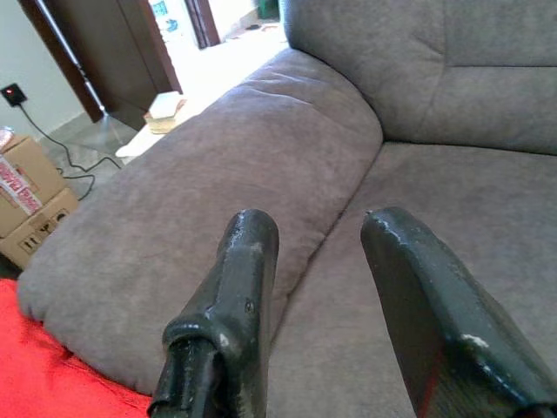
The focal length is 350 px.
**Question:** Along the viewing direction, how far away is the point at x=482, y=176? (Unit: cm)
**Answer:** Depth: 49cm.

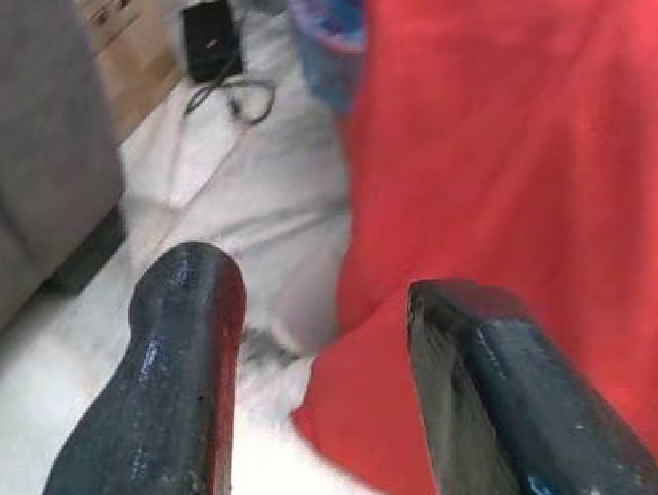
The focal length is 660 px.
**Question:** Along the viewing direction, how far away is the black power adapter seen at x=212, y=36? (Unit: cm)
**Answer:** Depth: 111cm.

